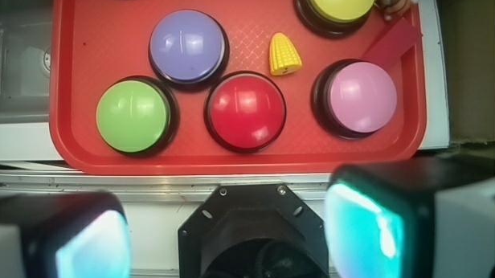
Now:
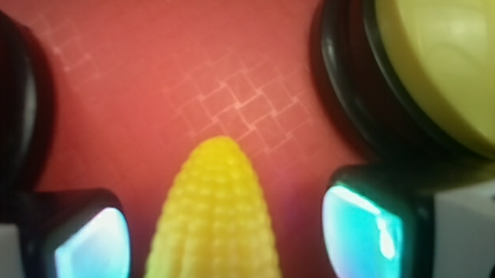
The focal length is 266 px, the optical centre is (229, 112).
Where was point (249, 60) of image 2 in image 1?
[277, 13]
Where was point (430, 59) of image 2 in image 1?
[320, 2]
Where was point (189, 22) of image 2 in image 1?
[257, 5]
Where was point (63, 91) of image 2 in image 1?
[226, 33]
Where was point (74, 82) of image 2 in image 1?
[228, 30]
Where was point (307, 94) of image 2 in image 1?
[296, 19]
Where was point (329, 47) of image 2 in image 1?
[299, 4]
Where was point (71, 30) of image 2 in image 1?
[221, 15]
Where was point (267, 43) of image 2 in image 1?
[281, 6]
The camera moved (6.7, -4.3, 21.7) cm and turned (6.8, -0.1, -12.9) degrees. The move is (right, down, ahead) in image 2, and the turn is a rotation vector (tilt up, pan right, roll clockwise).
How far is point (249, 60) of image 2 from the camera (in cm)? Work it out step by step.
Same point in image 1: (277, 13)
Lens distortion: small
With the camera's turn undone = (277, 13) rotated by (-6.8, 0.1, 12.9) degrees = (293, 60)
Parallax in x = 293 - 249 = 44 px
Pixels from centre = 293 - 229 = 64 px
Depth = (focal length * move right - pixels from centre * move ahead) / parallax = (266 * 6.7 - 64 * 21.7) / 44 = (1782.2 - 1388.8) / 44 = 393.4 / 44 = 8.9 cm
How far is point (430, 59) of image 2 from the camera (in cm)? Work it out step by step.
Same point in image 1: (320, 2)
Lens distortion: too large to triangulate
Estimated depth ~ 5.5 cm
